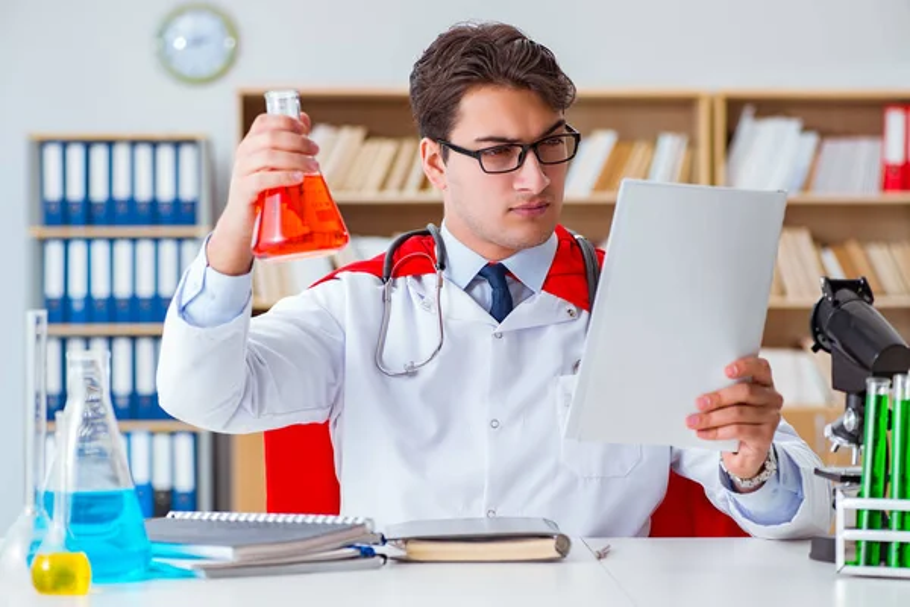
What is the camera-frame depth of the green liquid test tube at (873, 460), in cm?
251.9
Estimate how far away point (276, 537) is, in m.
2.55
